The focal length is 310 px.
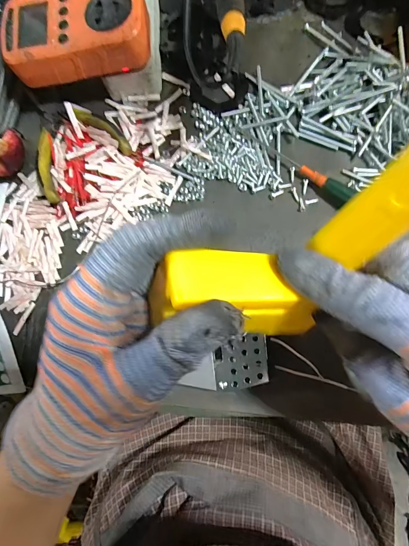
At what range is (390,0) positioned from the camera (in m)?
0.323

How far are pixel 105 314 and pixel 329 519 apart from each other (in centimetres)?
31.5

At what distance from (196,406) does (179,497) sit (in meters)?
0.105

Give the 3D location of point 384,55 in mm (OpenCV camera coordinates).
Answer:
(169, -204, 303)

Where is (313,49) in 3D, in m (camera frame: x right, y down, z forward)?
(0.112, -0.229, 0.332)

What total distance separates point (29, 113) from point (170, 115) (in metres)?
0.161

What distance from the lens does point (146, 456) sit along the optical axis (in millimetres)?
364

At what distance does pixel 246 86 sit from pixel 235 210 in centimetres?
12.9

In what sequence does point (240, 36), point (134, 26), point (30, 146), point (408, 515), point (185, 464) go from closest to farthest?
point (240, 36), point (134, 26), point (185, 464), point (30, 146), point (408, 515)

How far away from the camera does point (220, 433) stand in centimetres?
37.6

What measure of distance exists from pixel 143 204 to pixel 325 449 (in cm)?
36.0

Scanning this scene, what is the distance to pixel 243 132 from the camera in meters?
0.318

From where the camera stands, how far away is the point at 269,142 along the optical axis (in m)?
0.314

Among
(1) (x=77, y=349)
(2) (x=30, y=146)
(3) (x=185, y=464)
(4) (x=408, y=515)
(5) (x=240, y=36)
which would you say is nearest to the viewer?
(1) (x=77, y=349)

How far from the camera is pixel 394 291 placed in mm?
130

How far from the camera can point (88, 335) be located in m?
0.128

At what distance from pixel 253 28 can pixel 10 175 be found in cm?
29.9

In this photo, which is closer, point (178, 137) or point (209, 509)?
point (209, 509)

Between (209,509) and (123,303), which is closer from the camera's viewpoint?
(123,303)

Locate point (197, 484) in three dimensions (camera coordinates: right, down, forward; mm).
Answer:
(-7, 203, 290)

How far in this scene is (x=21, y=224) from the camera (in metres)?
0.320

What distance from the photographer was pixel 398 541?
90.3 centimetres

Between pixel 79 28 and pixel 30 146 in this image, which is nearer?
pixel 79 28
